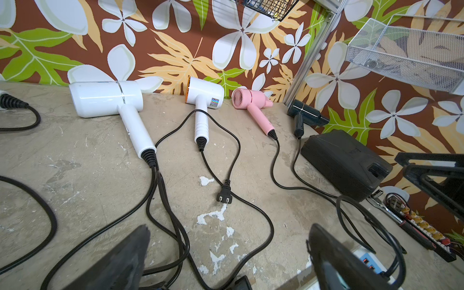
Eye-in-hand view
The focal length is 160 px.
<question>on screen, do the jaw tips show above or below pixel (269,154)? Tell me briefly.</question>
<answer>The jaw tips appear below pixel (269,154) in the photo.</answer>
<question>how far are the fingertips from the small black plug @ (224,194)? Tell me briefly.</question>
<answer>Around 198mm, I'd say.</answer>
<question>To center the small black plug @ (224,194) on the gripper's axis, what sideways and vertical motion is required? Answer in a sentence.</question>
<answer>Go 10mm left and 120mm down.</answer>
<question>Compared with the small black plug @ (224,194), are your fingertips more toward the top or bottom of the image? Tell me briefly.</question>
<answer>The fingertips are nearer the bottom of the image than the small black plug @ (224,194).</answer>
